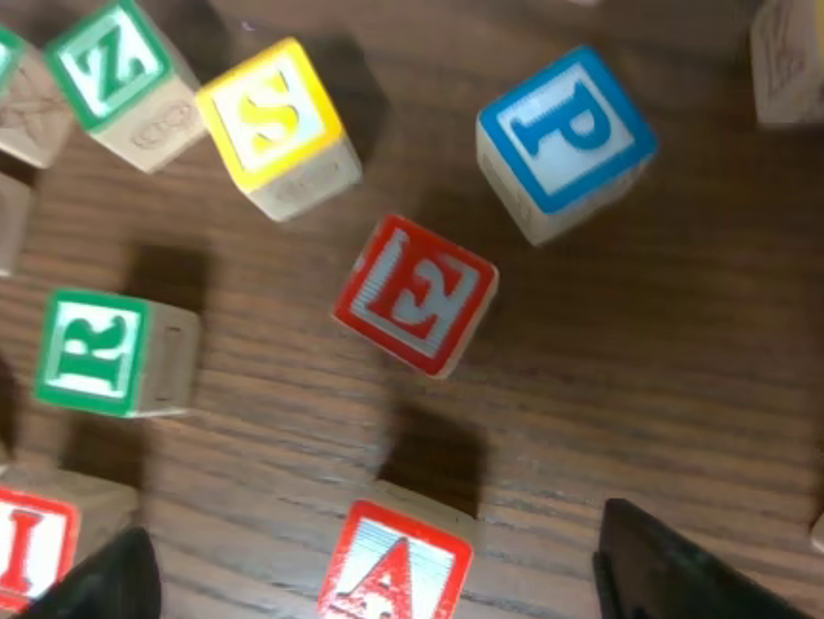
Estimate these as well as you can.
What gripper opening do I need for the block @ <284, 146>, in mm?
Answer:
30 mm
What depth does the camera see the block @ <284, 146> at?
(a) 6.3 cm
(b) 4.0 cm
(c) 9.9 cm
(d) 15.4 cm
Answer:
(d) 15.4 cm
